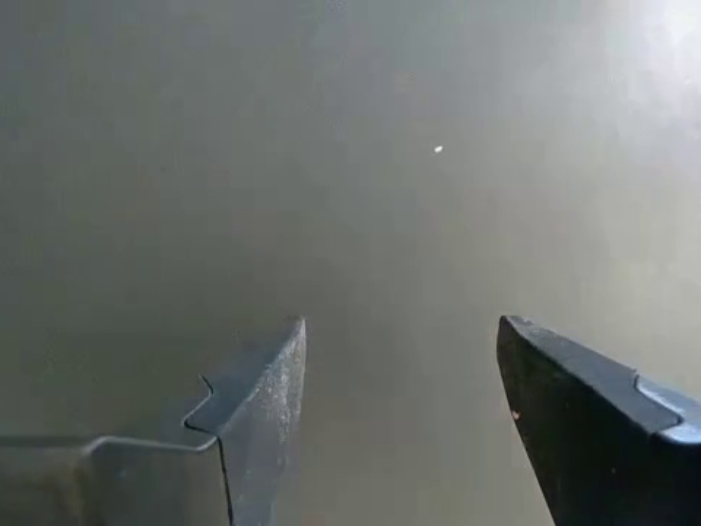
* **the surface at (209, 368) camera range:** 13.1 centimetres.
* **lens-to-surface at (297, 86) distance:** 14.5 centimetres.
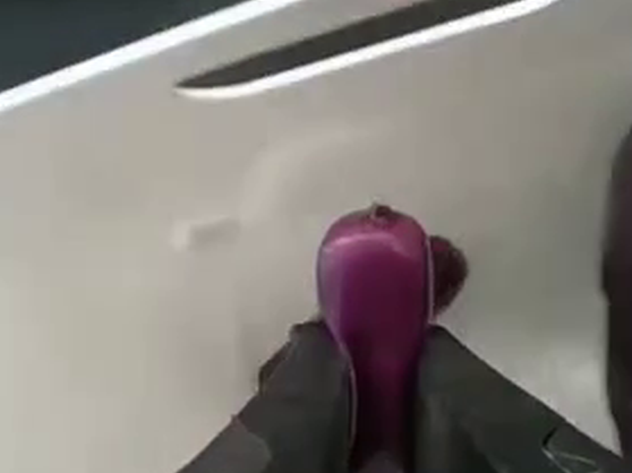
* **the surface at (544, 437) camera range:** 7.1 centimetres.
* **lens-to-surface at (370, 442) distance:** 9.9 centimetres.
